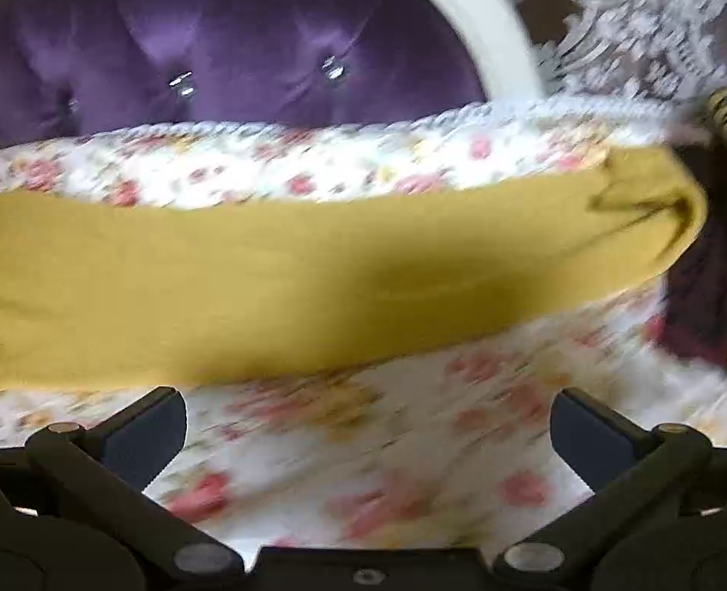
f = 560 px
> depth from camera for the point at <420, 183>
~30.1 centimeters
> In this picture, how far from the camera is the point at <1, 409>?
~20.8 centimeters
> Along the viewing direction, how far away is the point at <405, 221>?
~28.0 centimeters
